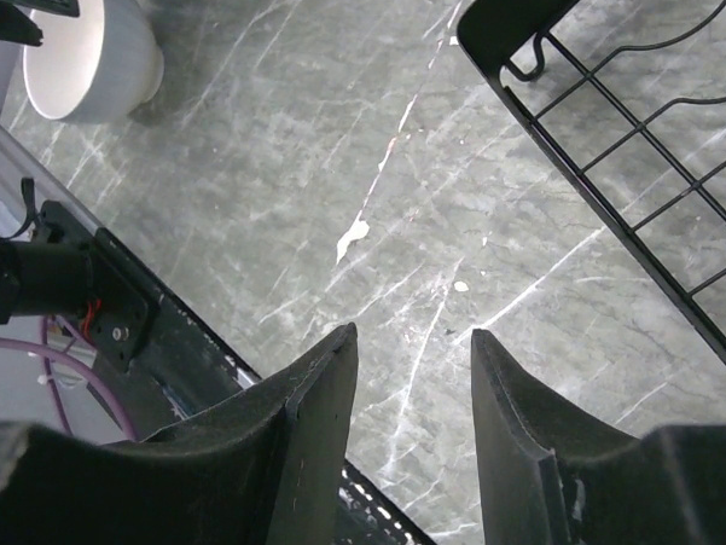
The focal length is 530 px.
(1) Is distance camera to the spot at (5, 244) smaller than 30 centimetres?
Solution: no
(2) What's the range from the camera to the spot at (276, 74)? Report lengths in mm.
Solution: roughly 383 millimetres
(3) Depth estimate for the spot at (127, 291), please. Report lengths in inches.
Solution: roughly 18.2 inches
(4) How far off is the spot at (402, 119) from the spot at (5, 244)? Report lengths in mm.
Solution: roughly 333 millimetres
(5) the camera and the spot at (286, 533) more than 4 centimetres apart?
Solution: yes
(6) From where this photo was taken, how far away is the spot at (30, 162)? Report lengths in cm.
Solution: roughly 58.7 centimetres
